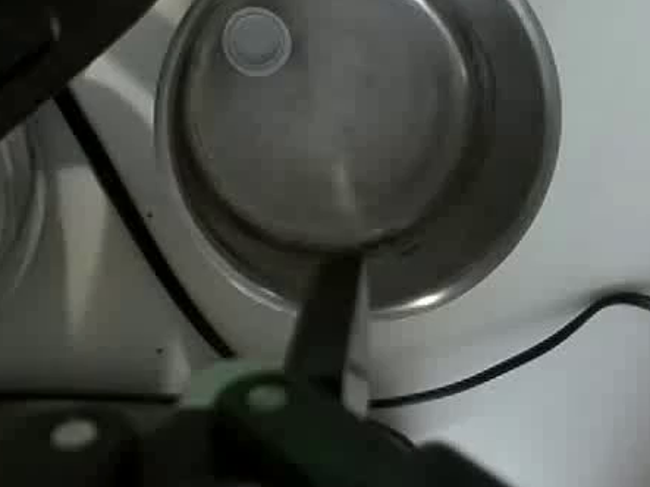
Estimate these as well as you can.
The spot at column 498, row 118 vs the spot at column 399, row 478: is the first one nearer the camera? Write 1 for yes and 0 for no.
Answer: 0
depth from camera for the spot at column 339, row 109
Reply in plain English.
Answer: Somewhere near 48.0 centimeters.
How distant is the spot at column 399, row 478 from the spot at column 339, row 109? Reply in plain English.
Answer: Approximately 39.3 centimeters.
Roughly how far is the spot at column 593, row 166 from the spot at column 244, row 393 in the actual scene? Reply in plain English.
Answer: roughly 42.6 centimeters
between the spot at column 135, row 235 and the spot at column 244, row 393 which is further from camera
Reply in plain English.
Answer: The spot at column 135, row 235, it's more distant.
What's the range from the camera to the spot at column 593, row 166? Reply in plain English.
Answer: Close to 51.7 centimeters.
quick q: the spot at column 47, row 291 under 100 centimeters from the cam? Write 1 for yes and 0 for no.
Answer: 1
